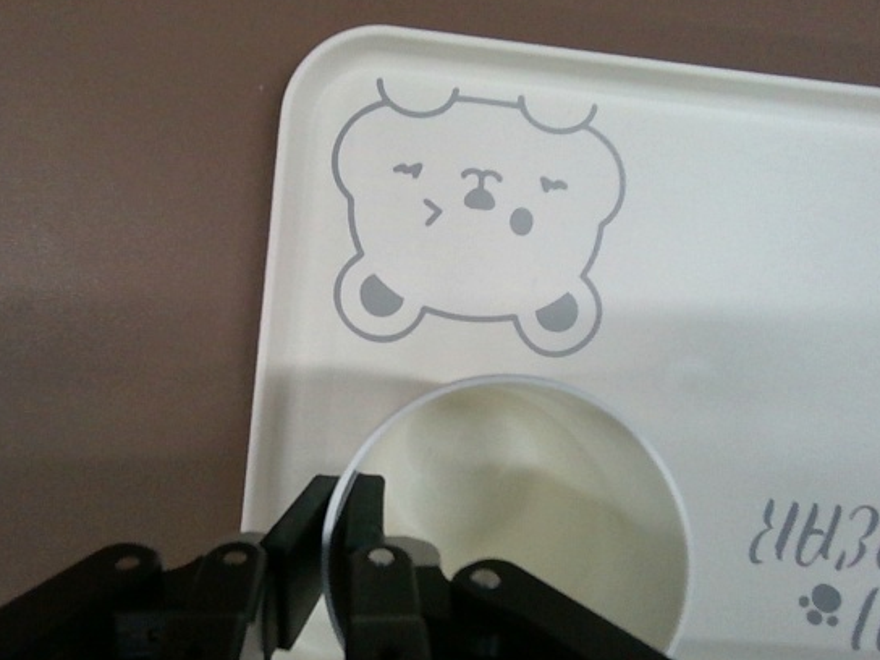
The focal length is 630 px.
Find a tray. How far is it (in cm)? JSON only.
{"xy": [762, 225], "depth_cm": 22.9}
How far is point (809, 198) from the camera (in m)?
0.230
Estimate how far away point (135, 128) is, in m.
0.214
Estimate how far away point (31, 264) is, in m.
0.211
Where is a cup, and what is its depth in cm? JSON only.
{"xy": [536, 523], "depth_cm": 20.3}
